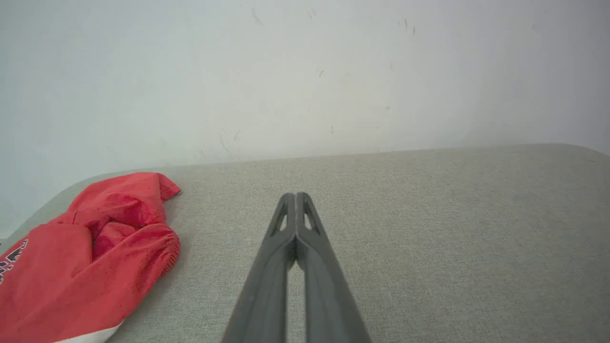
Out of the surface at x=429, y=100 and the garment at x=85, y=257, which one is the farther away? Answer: The surface at x=429, y=100.
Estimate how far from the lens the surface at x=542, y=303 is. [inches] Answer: 7.8 in.
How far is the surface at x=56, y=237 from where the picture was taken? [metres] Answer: 0.216 m.
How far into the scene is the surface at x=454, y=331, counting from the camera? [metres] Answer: 0.188 m.
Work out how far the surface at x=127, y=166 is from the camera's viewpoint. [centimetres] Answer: 60.3 cm.
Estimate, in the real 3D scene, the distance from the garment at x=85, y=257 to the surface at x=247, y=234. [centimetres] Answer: 15.2 cm.
